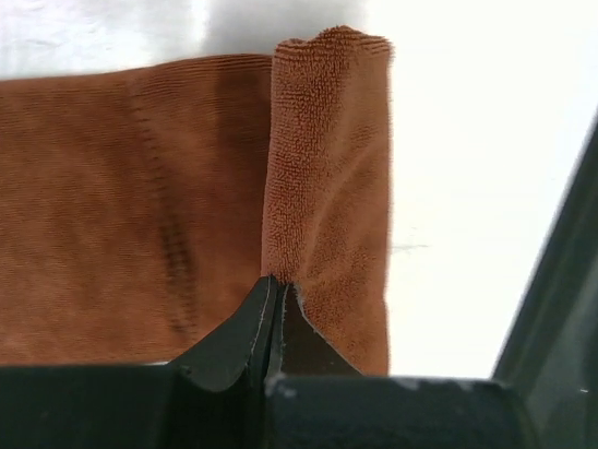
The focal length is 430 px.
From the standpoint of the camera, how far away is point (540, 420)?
0.313 meters

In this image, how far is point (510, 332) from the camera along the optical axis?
0.280 m

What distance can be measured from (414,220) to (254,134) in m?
0.100

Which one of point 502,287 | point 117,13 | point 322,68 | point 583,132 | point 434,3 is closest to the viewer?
point 322,68

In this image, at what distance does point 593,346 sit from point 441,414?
1.115 feet

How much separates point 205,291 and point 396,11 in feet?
0.539

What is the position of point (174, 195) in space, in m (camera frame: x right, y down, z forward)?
(-0.059, -0.014, 0.203)

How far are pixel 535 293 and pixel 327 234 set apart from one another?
181mm

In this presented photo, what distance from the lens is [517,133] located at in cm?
23.5

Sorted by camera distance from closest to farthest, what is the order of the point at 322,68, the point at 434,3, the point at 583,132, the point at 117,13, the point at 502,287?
1. the point at 322,68
2. the point at 117,13
3. the point at 434,3
4. the point at 583,132
5. the point at 502,287

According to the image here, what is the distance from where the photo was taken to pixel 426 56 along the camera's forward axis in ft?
0.694

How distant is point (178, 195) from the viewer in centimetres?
20.4

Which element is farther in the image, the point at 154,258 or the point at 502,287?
the point at 502,287

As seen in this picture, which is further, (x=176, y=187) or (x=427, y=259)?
(x=427, y=259)

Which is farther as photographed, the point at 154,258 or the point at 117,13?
the point at 154,258

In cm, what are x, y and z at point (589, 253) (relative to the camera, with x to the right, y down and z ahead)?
(18.4, 1.9, 27.1)

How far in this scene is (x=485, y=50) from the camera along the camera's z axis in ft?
0.710

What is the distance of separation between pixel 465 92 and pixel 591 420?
0.915ft

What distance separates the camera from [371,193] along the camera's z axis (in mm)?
188

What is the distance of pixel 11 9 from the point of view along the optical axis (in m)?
0.173

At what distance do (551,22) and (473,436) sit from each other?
248 millimetres

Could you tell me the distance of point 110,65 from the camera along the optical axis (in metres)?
0.186

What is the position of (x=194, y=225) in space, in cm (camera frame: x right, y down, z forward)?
(-5.1, 0.1, 21.0)
